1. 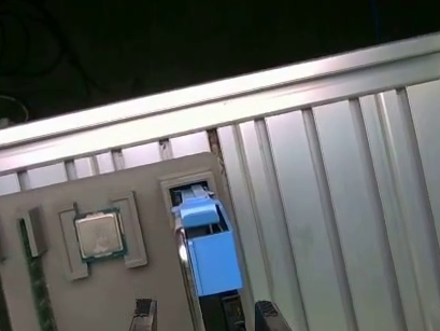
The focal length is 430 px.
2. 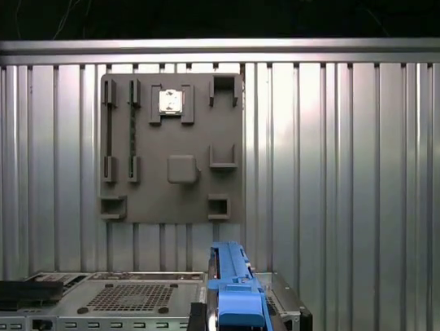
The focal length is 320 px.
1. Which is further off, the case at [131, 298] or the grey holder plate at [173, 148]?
grey holder plate
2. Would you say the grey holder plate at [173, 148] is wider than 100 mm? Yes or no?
Yes
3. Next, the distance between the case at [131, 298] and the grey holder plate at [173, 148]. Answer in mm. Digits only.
216
